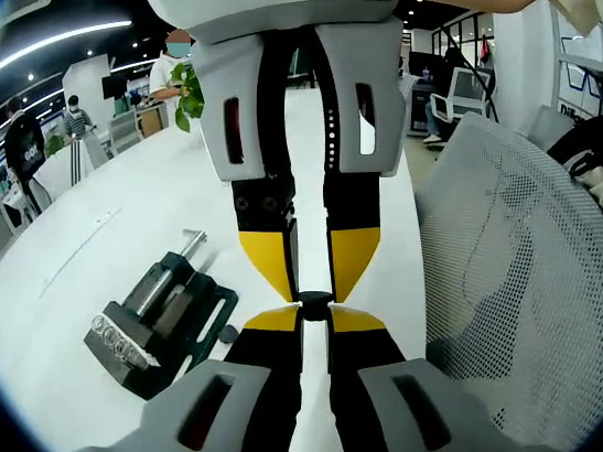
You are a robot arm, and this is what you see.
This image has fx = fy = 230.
What's nearer the camera in this picture, the stopper near (x=314, y=301) or point (x=341, y=150)?
A: point (x=341, y=150)
B: the stopper near (x=314, y=301)
-> A
Ranking point (x=144, y=68) and point (x=330, y=99) by distance from the camera, which comes out farther?
A: point (x=144, y=68)
B: point (x=330, y=99)
-> A
Which is the more faraway one, point (x=506, y=208) or point (x=146, y=65)?
A: point (x=146, y=65)
B: point (x=506, y=208)
-> A
please estimate depth for point (x=309, y=386)
A: 305 millimeters
B: 78 millimeters
C: 154 millimeters
-> C
